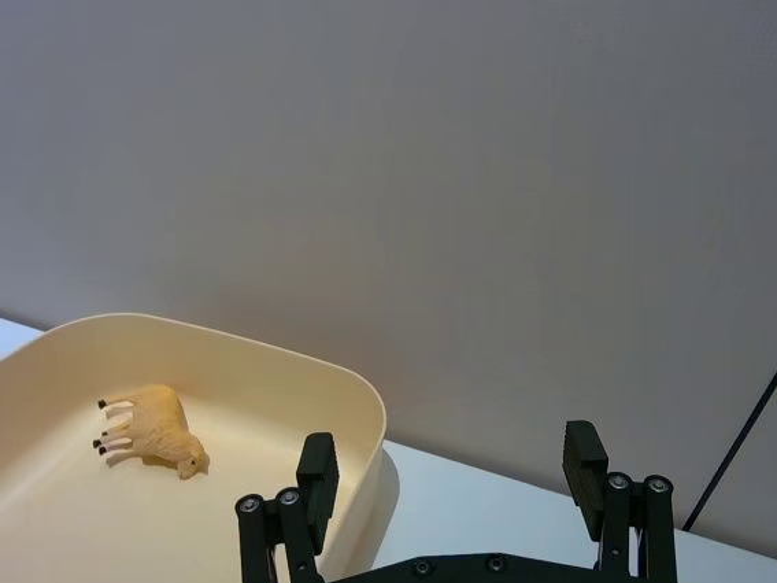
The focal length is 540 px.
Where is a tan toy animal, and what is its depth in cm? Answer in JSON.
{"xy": [156, 428], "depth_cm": 36.0}
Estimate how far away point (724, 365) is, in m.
0.292
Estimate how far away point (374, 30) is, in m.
0.243
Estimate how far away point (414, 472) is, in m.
0.386
